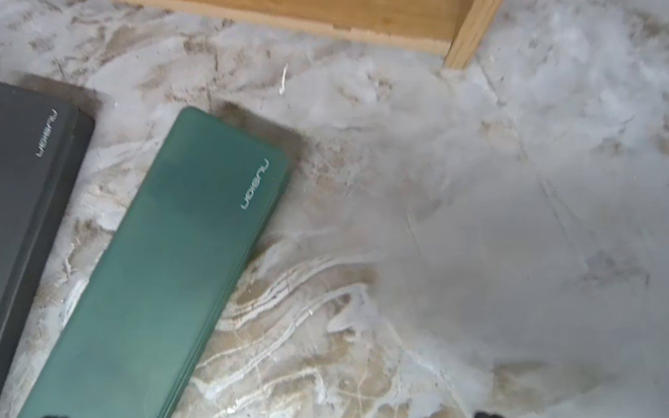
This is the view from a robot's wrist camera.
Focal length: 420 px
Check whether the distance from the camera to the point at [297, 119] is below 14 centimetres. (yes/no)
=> No.
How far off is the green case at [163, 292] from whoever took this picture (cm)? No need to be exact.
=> 21
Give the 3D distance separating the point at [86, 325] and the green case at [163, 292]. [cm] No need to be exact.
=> 4
